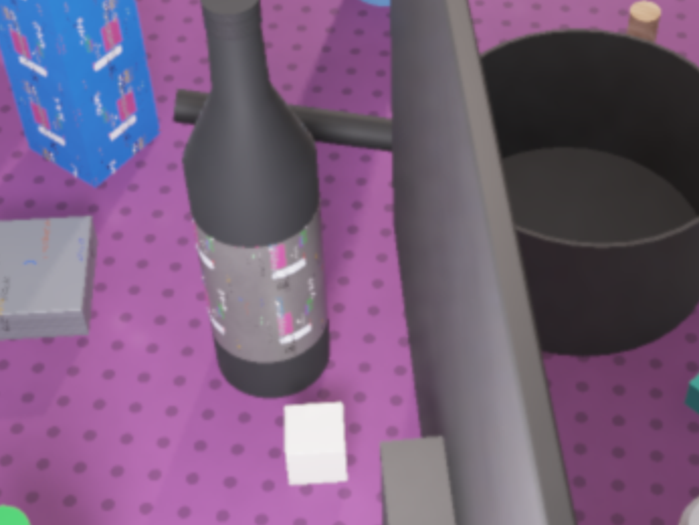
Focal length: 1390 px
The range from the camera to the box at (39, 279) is 36.9 in.
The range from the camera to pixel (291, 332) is 33.7 in.
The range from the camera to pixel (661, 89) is 37.8 in.
